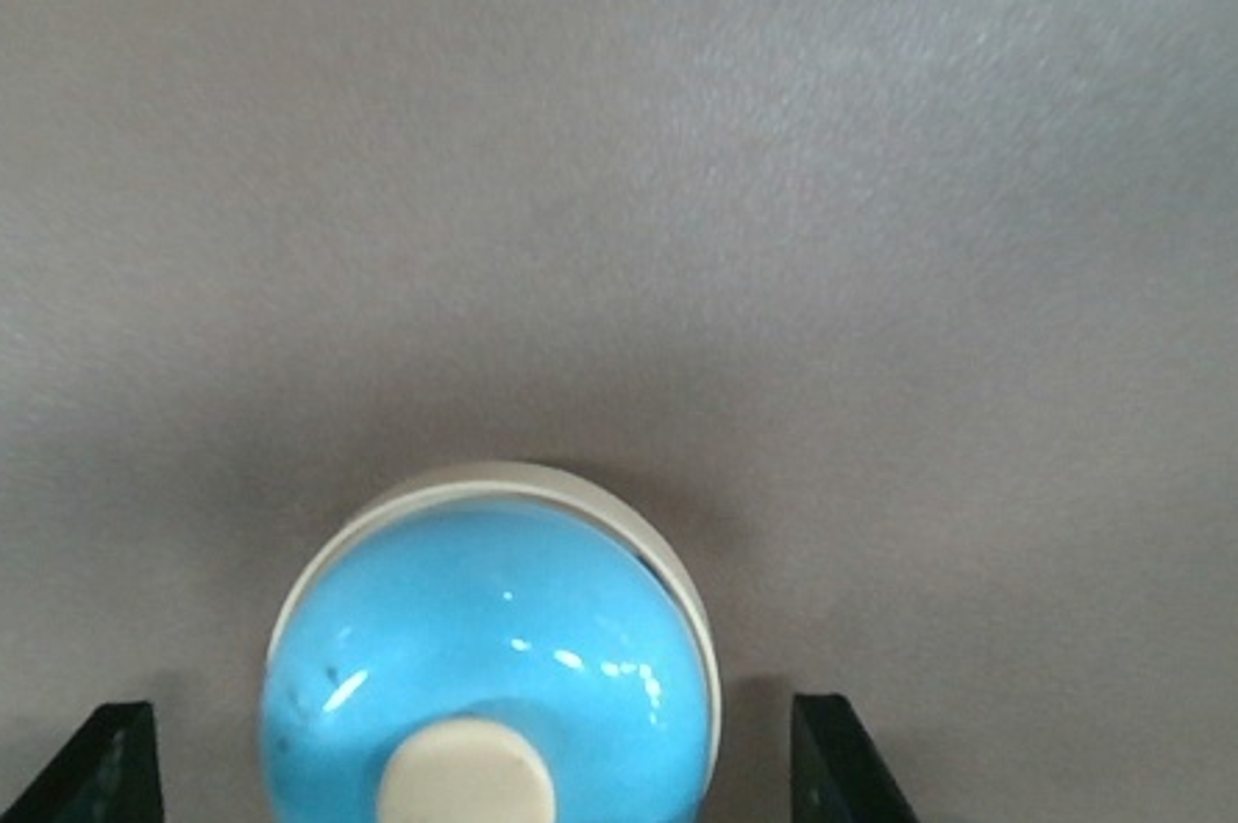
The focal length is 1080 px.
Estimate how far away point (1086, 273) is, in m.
0.152
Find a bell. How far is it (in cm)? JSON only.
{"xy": [488, 752], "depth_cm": 12.1}
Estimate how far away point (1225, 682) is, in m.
0.154
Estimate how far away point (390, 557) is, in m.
0.134
